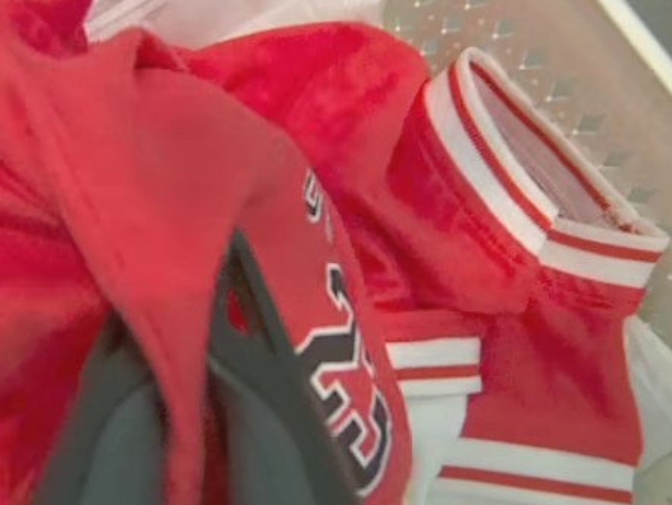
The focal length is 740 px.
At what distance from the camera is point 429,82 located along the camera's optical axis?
0.239 metres

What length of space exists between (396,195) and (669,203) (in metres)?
0.075

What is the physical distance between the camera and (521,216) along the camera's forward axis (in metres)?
0.226

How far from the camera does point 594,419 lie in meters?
0.224

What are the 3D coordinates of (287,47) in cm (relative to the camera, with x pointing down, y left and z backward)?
(-6.6, 1.5, -23.7)

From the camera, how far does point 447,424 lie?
0.219 metres

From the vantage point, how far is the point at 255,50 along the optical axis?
0.767 ft

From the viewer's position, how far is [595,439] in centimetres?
22.2

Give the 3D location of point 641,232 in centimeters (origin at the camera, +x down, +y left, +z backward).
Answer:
(-0.6, -8.8, -23.7)

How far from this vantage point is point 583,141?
24.3cm

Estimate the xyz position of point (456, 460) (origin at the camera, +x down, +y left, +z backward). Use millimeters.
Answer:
(59, -34, -219)

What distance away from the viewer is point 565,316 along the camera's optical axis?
0.748ft

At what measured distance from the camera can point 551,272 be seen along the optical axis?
227 millimetres
